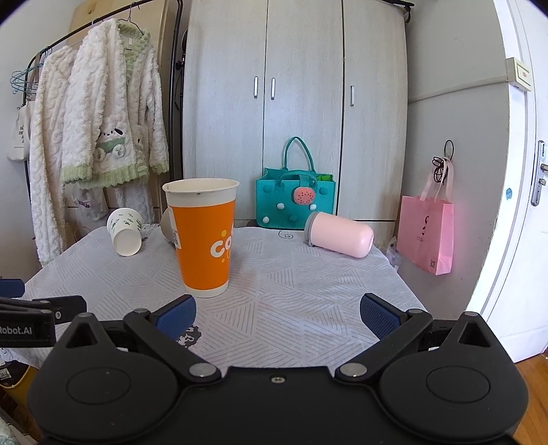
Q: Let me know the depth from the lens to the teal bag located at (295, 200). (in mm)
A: About 938mm.
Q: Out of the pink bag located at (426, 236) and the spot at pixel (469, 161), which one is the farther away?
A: That would be the pink bag located at (426, 236).
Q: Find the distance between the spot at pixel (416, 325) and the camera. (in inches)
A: Approximately 2.9in.
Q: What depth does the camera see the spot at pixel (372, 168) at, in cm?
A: 114.1cm, roughly.
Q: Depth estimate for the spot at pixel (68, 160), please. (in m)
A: 0.569m.
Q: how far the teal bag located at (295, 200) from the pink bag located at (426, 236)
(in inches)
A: About 21.0in.
